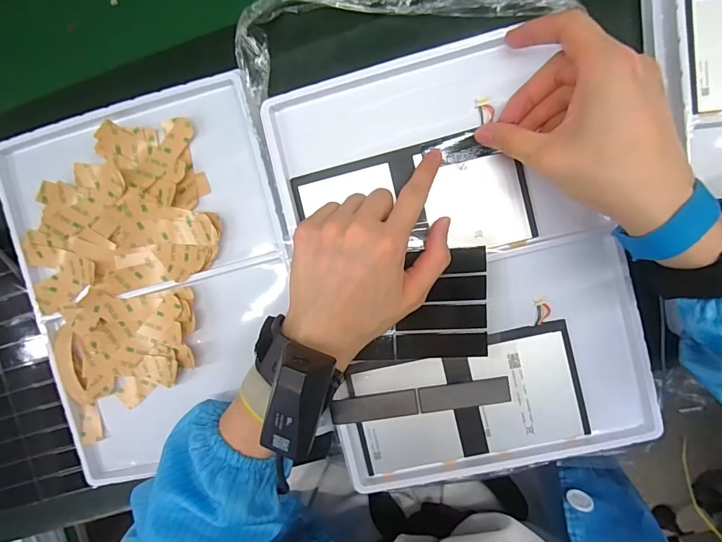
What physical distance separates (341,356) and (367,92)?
219mm

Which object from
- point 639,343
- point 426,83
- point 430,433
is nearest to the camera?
point 639,343

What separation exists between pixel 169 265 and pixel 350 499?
318 mm

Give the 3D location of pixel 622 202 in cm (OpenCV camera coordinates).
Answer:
(14.8, -3.9, 23.4)

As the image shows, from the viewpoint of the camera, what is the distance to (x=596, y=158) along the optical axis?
23.5 centimetres

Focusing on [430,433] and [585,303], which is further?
[430,433]

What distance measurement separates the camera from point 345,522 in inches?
16.19

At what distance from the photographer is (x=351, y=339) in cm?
28.3

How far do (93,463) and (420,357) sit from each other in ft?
1.041

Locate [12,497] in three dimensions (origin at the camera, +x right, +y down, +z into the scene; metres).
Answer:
(-0.359, 0.233, 0.424)

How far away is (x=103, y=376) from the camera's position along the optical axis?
14.25 inches

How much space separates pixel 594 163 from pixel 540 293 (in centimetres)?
11.2

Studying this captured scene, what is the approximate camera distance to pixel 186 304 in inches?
13.78

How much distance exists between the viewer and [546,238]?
0.307 m

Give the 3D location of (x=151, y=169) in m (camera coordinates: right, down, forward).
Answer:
(-0.181, -0.087, 0.356)

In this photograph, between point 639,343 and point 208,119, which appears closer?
point 639,343

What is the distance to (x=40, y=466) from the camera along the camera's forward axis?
43.1 centimetres

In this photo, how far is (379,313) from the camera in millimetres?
281

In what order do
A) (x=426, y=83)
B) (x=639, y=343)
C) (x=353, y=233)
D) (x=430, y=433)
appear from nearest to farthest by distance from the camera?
(x=353, y=233), (x=639, y=343), (x=426, y=83), (x=430, y=433)

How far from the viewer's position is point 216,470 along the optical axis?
0.285m

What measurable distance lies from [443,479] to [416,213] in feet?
0.702

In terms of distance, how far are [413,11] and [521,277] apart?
9.07 inches

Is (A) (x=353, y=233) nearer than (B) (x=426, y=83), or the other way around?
(A) (x=353, y=233)
